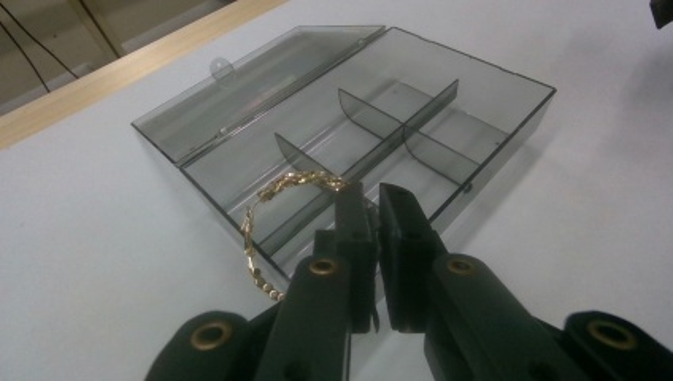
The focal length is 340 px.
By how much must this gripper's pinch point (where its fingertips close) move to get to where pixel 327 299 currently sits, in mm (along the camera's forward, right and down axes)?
(-51, -12, 13)

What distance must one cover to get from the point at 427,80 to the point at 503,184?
106mm

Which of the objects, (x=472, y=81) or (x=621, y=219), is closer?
(x=621, y=219)

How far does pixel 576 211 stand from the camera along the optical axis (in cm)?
19.6

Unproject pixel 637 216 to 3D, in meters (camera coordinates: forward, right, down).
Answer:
(0.190, 0.169, 0.015)

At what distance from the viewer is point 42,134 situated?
0.284 metres

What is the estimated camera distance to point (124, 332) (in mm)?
178

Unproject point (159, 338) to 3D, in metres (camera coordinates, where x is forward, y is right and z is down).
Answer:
(0.174, -0.089, 0.076)

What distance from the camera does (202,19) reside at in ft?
1.409

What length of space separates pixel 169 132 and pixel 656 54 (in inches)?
15.48

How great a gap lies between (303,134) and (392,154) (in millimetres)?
68

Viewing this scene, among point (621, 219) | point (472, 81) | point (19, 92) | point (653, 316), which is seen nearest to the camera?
point (653, 316)

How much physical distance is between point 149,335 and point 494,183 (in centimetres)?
21.3

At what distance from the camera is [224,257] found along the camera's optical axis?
19.9 cm

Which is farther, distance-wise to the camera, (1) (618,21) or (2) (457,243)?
(1) (618,21)

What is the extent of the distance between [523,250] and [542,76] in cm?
16.1

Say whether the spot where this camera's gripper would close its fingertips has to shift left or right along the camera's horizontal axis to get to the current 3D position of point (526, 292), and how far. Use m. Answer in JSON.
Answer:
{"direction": "right", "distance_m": 0.085}

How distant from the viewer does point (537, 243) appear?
186mm

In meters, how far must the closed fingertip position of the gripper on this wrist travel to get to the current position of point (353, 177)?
0.098

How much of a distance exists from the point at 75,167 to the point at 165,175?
77 millimetres

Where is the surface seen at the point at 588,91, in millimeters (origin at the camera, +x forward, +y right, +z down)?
(256, 190, -74)

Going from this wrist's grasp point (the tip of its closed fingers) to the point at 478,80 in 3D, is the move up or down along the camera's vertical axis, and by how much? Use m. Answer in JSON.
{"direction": "up", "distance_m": 0.081}

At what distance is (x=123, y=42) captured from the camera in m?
1.238

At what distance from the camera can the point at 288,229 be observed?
0.185 meters

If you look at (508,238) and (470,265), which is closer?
(470,265)

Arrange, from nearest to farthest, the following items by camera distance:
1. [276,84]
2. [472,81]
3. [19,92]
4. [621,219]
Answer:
1. [621,219]
2. [472,81]
3. [276,84]
4. [19,92]

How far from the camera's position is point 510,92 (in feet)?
0.722
